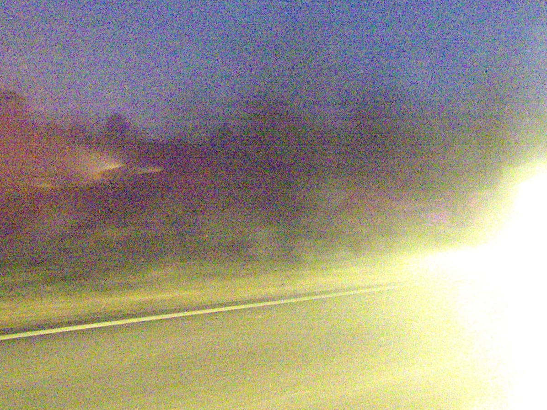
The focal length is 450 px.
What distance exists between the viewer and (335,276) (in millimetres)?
7347

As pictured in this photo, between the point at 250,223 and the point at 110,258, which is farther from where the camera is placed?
the point at 250,223

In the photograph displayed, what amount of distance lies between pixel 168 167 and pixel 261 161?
6.78 feet

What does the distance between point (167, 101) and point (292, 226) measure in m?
3.81

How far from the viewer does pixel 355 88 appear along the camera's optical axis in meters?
12.6

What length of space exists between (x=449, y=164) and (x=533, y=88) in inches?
185

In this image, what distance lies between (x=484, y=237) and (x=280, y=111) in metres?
6.50

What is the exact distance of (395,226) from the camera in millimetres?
11494

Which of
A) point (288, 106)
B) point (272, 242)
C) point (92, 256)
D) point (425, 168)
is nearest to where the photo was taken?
point (92, 256)

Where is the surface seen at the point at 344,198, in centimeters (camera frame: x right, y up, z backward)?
(175, 15, -1106)

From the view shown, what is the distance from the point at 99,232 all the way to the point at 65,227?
56 centimetres

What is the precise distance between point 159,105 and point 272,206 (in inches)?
137

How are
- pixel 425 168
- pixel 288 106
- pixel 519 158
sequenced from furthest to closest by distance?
pixel 519 158 → pixel 425 168 → pixel 288 106

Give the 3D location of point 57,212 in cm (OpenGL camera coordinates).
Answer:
(-388, -12, -837)

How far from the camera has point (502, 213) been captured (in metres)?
14.1

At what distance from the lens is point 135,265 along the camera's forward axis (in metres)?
7.76

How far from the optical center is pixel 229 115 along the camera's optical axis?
994 centimetres

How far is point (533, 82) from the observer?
48.6ft

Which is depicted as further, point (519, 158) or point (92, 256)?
point (519, 158)

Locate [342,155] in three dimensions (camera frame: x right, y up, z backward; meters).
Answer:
(1.75, 1.20, -11.20)

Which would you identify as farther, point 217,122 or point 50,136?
point 217,122

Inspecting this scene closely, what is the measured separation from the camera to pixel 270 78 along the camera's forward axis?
10.7 metres

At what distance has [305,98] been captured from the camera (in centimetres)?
1085
